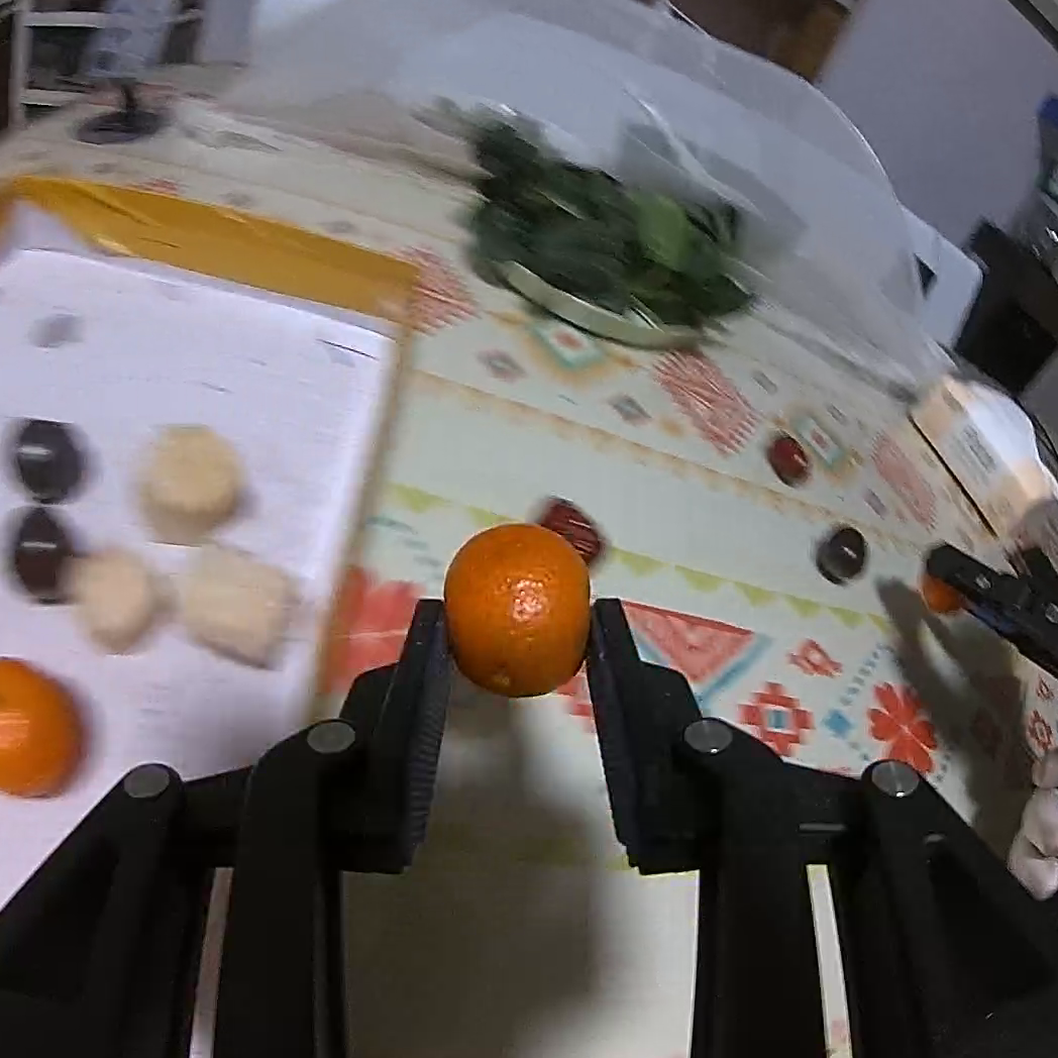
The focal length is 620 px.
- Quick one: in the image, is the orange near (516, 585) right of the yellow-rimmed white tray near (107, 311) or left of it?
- Right
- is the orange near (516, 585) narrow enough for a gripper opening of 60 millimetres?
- Yes
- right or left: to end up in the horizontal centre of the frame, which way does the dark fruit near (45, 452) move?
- Right
